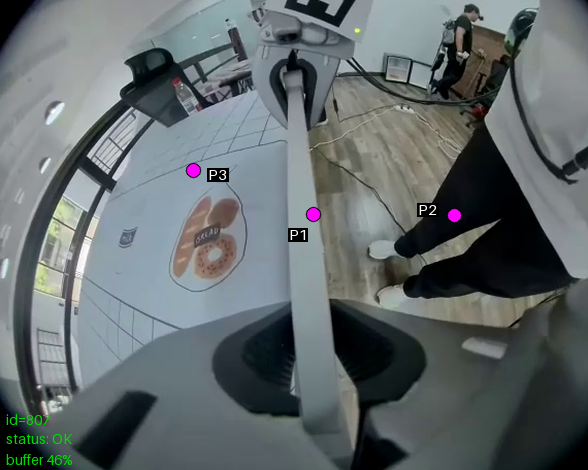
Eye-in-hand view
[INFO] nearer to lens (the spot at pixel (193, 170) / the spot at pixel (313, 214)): The spot at pixel (313, 214).
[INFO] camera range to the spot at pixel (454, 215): 12.5 inches.
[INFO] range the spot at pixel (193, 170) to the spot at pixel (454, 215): 26.9 inches.
